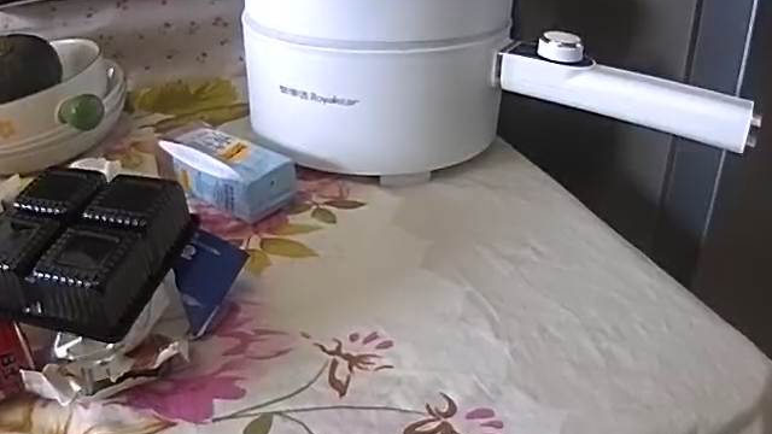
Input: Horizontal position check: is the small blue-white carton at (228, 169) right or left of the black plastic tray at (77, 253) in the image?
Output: right
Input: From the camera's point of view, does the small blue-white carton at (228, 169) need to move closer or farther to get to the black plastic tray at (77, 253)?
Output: closer
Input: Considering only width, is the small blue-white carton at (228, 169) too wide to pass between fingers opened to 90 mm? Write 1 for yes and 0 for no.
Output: 0
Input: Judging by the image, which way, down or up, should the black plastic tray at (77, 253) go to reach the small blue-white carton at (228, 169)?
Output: up
